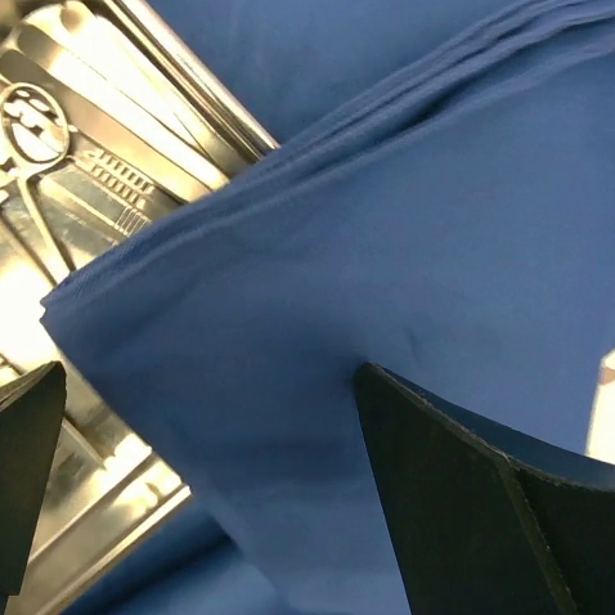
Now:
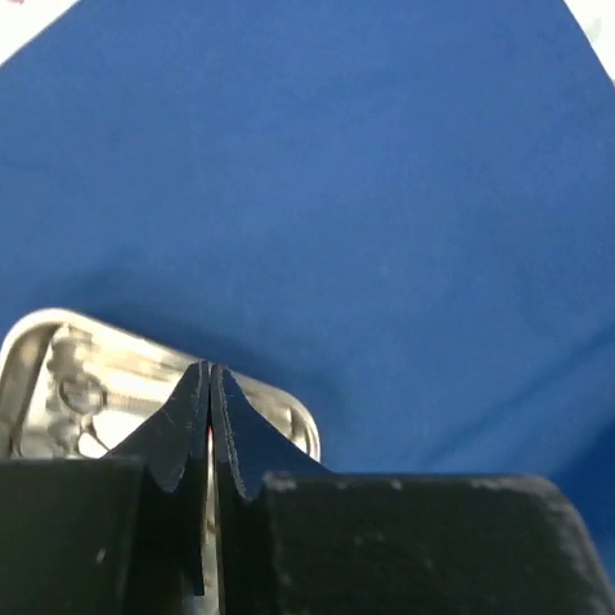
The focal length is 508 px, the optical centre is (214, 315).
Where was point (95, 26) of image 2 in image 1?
out of view
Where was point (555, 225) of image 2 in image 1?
out of view
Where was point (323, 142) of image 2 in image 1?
out of view
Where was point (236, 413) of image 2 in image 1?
on the gripper
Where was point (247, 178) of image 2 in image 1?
out of view
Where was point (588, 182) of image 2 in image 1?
out of view
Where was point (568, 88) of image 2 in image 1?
out of view
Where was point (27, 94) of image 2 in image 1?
out of view
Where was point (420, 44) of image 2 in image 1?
out of view
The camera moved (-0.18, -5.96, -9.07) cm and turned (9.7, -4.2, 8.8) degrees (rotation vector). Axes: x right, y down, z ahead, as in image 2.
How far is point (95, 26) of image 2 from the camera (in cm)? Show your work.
In image 1: out of view, so can't triangulate
Depth by eye ≈ 25.6 cm
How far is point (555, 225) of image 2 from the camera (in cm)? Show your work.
In image 1: out of view, so can't triangulate
Depth by eye ≈ 25.7 cm
